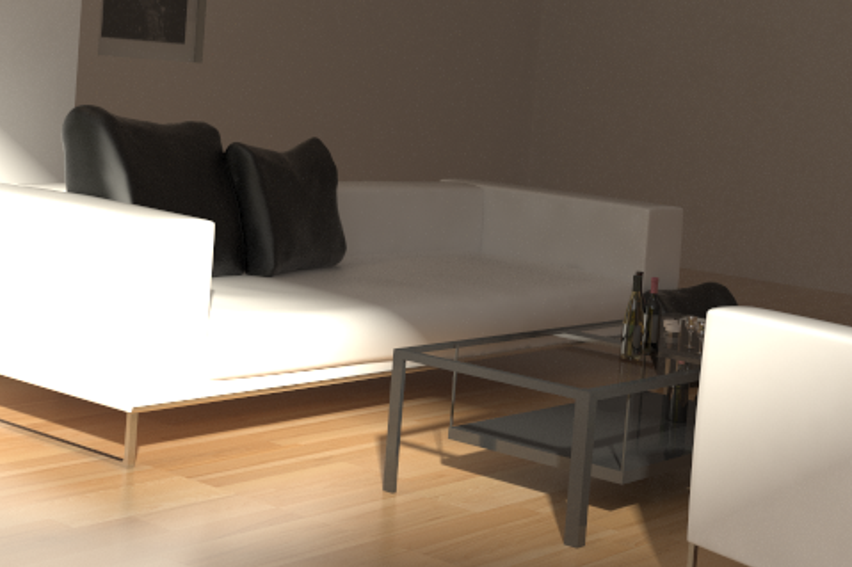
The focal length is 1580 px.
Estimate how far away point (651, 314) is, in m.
4.888
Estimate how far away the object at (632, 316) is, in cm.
482.3
